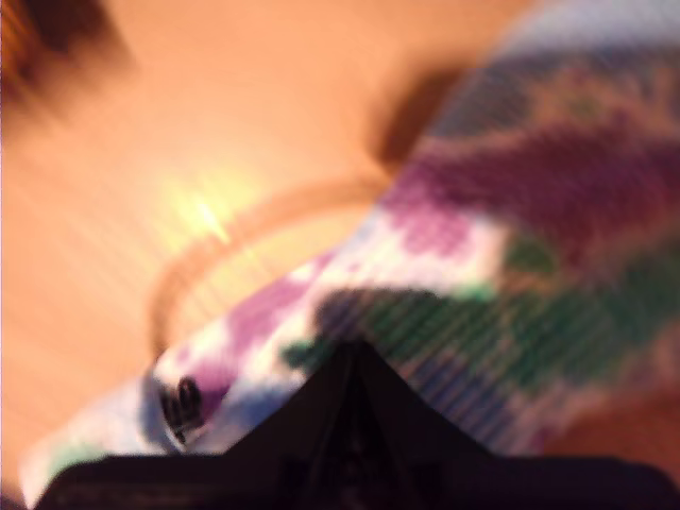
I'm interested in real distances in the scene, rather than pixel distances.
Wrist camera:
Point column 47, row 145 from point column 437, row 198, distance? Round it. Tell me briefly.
Approximately 10 centimetres.
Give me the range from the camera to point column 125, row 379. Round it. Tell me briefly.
About 14 centimetres.
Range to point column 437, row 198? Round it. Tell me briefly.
13 centimetres or so.
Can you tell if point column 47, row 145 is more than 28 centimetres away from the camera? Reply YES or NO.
NO
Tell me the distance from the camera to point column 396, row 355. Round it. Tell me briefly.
It's about 13 centimetres away.
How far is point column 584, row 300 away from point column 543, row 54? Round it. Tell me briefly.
Roughly 7 centimetres in a straight line.
